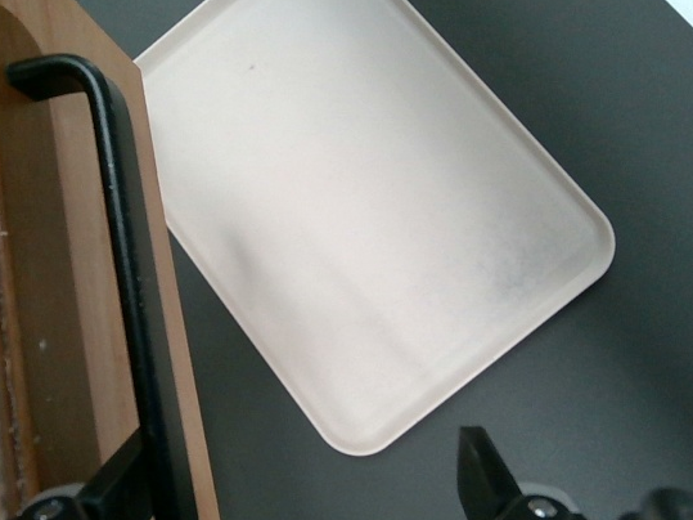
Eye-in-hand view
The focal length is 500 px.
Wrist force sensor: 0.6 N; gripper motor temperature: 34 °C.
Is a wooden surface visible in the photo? Yes, it is.
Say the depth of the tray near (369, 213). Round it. about 38 cm
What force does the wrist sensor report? 0.6 N.
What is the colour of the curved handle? Black.
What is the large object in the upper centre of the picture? It is a shallow tray with rounded corners.
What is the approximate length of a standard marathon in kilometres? About 42 kilometres.
